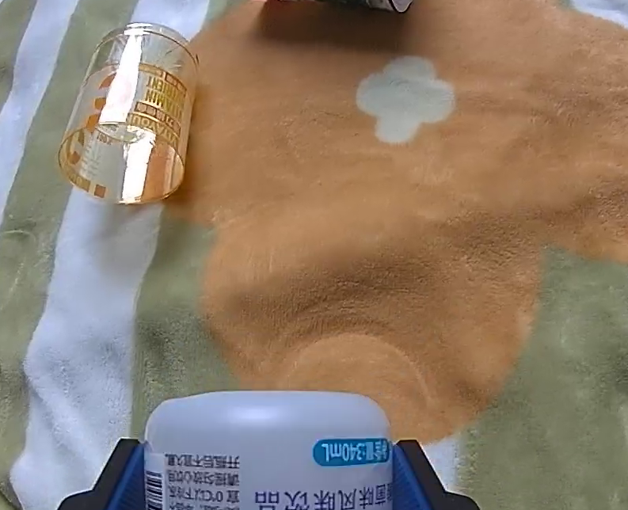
How far from the camera would you say the surface at (363, 82) is in inches? 8.8 in
If you measured straight from the surface at (63, 357) to the surface at (609, 374) with a ruler, what would you get in inches? 9.2 in
the depth at the surface at (247, 411) in inches? 3.5 in
